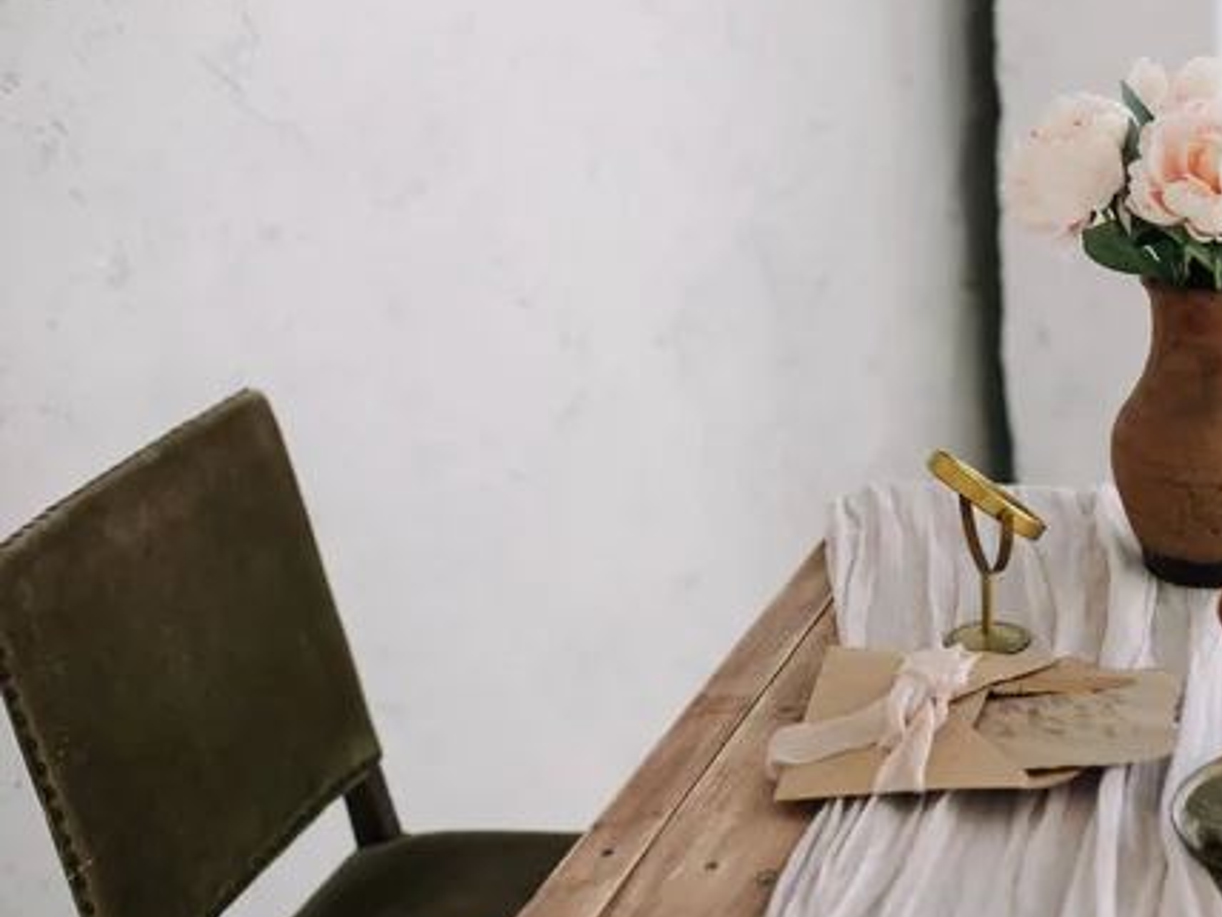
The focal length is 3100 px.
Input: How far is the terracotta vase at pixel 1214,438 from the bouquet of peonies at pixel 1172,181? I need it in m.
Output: Estimated: 0.23 metres.
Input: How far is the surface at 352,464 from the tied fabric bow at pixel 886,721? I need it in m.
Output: Estimated: 0.77 metres.
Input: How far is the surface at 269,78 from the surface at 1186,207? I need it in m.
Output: Estimated: 0.84 metres.
